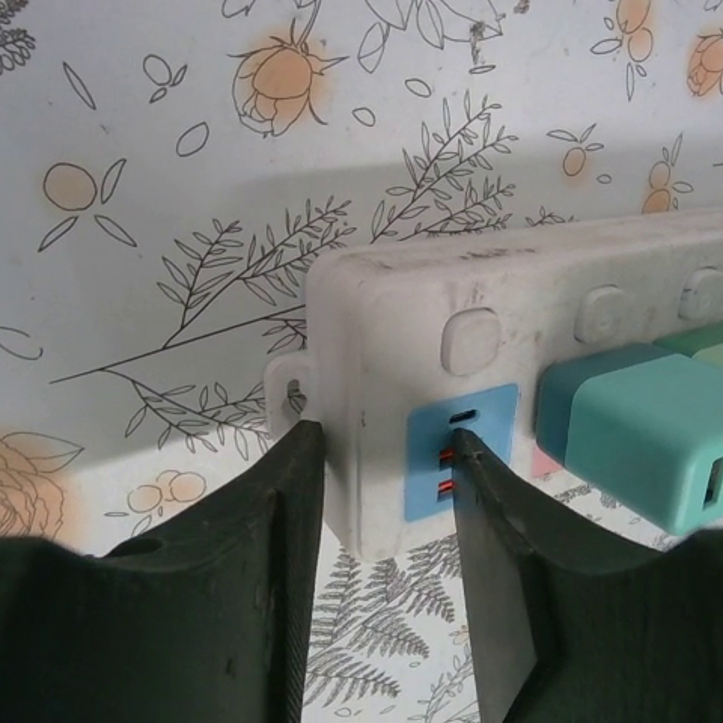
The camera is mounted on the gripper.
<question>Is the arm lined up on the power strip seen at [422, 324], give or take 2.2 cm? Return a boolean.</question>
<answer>false</answer>
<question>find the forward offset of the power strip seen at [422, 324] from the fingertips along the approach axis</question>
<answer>about 0.3 in</answer>
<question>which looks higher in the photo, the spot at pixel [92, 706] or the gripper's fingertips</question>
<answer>the gripper's fingertips</answer>
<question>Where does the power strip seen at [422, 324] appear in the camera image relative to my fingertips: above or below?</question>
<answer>above</answer>
